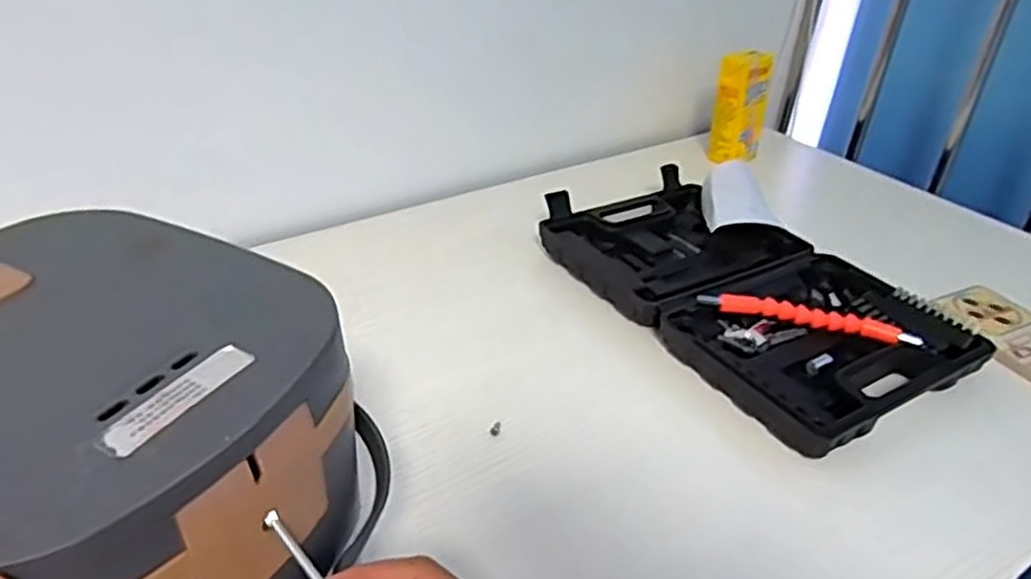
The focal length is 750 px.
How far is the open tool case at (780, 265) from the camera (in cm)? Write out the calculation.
Edge pixels: (554, 192), (905, 403)
True span ≈ 35.9 cm
Span in pixels = √((905 - 554)² + (403 - 192)²) = 410 px
Depth = focal length × true span / span in pixels = 750 × 35.9 / 410 = 65.7 cm
